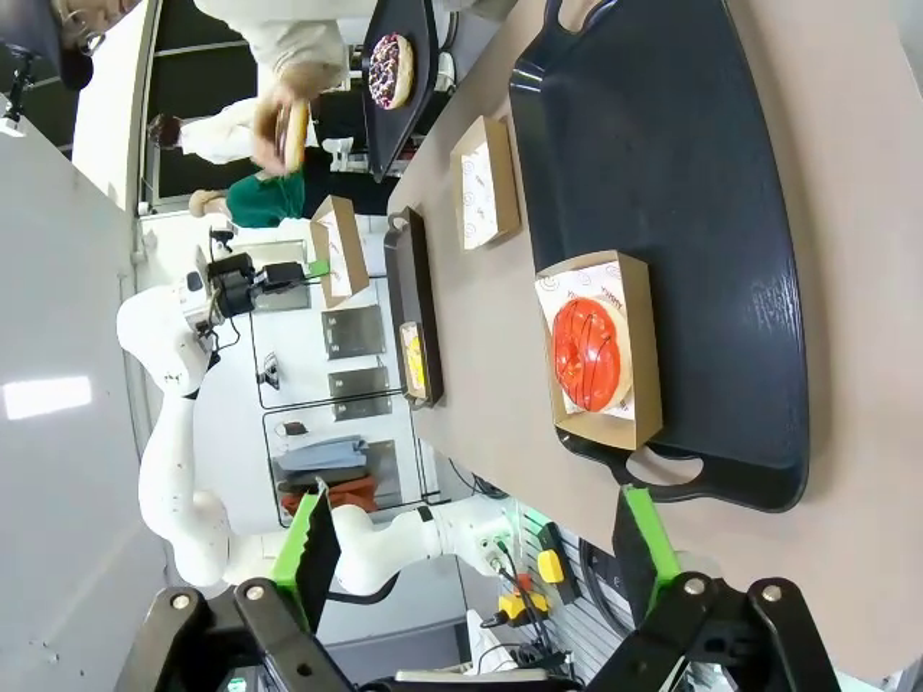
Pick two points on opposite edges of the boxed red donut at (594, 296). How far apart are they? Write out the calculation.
Physical span ≈ 14.7 cm
Edge pixels: (588, 255), (613, 446)
Apparent span = √((613 - 588)² + (446 - 255)²) = 193 px
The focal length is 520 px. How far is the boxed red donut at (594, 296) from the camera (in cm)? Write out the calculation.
Depth = focal length × physical span / apparent span = 520 × 14.7 / 193 = 39.6 cm
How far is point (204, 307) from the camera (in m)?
0.715
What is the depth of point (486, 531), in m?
1.073
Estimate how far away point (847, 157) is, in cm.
20.0
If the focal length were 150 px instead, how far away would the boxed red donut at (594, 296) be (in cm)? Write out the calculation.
Depth = focal length × physical span / apparent span = 150 × 14.7 / 193 = 11.4 cm
